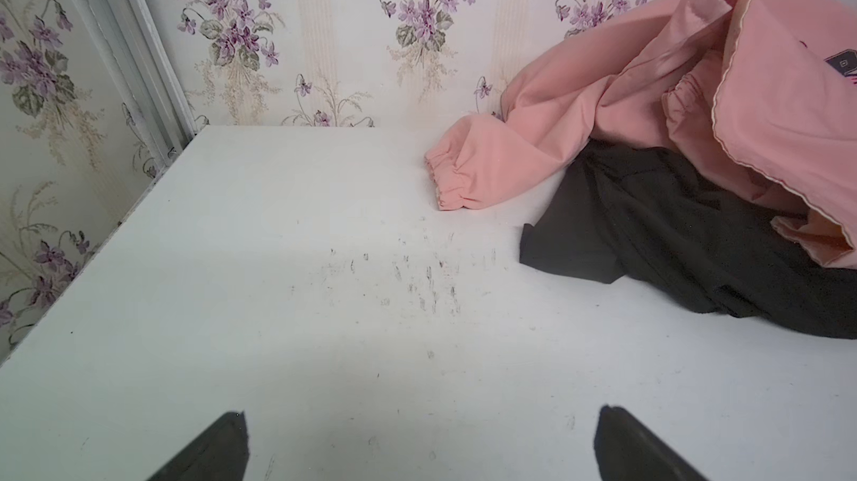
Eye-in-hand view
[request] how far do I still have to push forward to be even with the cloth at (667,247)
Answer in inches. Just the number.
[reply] 6.9
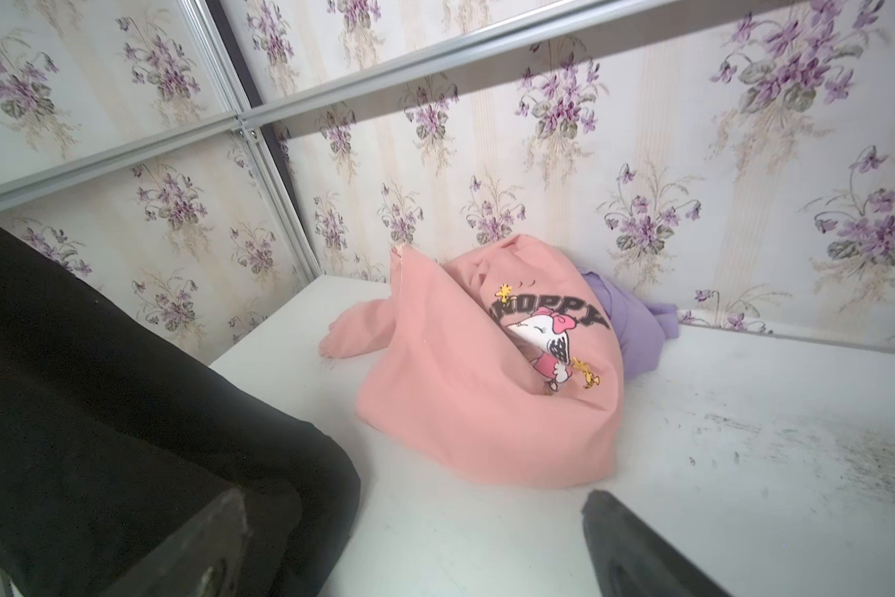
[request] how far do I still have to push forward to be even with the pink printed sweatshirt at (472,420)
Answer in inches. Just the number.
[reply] 8.9
